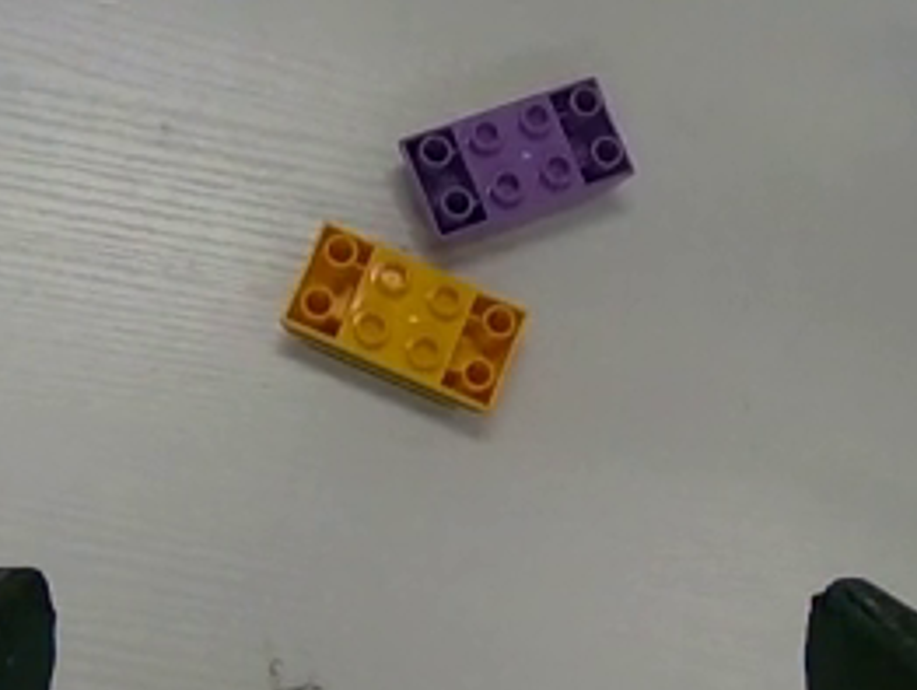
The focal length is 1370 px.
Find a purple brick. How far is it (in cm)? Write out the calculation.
Pixel: (519, 162)
Opposite edges: (422, 195), (618, 130)
Span in pixels = √((618 − 422)² + (195 − 130)²) = 206 px
Real span ≈ 6.1 cm
Depth = focal length × real span ÷ span in pixels = 1370 × 6.1 ÷ 206 = 40.6 cm
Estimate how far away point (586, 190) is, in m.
0.396
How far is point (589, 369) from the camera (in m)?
0.407
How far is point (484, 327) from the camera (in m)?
0.379
